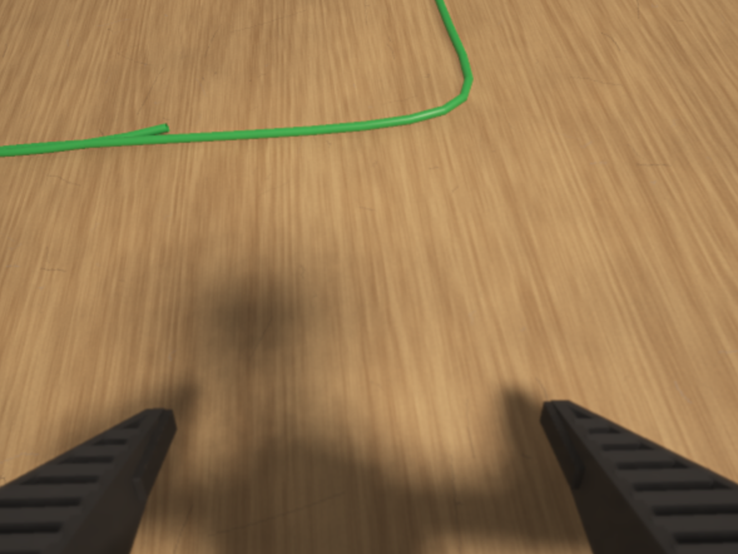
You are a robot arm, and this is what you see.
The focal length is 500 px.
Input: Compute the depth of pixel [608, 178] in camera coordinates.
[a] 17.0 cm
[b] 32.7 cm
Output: a
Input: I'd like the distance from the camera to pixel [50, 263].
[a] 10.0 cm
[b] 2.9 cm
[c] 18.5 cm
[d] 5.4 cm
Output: c
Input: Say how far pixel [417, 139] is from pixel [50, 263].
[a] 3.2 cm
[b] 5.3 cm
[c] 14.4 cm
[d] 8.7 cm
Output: c
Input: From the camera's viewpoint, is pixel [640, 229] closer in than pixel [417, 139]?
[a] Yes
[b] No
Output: a
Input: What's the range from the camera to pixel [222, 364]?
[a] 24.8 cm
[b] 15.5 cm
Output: b
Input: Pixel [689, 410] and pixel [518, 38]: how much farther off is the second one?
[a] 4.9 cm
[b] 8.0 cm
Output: b
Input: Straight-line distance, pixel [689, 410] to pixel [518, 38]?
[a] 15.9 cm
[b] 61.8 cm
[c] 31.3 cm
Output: a
